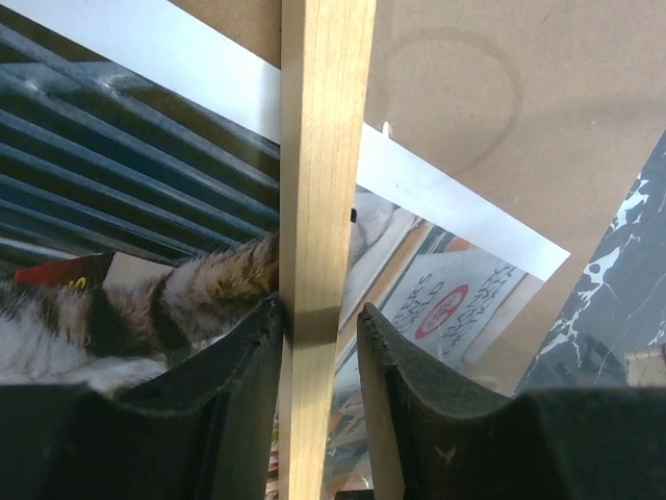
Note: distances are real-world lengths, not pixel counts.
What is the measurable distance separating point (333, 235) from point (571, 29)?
3.69 inches

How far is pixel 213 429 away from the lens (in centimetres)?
6.1

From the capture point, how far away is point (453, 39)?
0.120m

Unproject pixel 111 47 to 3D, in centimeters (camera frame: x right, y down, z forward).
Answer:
(-4.5, -4.1, 9.0)

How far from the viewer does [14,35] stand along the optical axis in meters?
0.083

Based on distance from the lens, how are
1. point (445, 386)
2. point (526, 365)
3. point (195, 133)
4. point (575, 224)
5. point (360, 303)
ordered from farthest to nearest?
point (526, 365), point (575, 224), point (360, 303), point (195, 133), point (445, 386)

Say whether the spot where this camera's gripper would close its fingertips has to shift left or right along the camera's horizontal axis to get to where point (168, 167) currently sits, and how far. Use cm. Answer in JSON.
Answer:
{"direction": "left", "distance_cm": 3.5}

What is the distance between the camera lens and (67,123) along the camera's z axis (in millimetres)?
94

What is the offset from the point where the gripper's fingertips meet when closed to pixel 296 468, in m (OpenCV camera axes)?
(-0.010, 0.069, 0.031)

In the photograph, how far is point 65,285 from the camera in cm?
11.4

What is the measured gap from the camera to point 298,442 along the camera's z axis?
6.70 inches

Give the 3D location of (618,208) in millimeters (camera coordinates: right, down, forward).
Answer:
(122, -18, 193)

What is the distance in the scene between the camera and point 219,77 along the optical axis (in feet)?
0.334

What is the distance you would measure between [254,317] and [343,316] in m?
0.047

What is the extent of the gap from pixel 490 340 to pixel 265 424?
0.136 metres

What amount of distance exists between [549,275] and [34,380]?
0.200 meters

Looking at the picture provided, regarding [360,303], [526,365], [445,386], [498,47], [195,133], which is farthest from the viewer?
[526,365]

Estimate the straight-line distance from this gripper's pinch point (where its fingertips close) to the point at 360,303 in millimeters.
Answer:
21

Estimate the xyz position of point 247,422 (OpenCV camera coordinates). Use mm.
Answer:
(-17, 33, 86)

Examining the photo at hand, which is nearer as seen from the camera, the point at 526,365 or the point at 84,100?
the point at 84,100

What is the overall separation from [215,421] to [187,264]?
0.232ft

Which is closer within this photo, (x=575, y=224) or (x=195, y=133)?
(x=195, y=133)

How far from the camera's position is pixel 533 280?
19.9 cm

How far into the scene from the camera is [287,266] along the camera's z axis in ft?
0.430

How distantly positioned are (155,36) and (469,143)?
0.310 feet

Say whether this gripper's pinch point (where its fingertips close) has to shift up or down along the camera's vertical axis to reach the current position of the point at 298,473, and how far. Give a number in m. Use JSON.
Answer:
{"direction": "down", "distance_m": 0.073}

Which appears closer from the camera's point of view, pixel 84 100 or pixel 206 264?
pixel 84 100
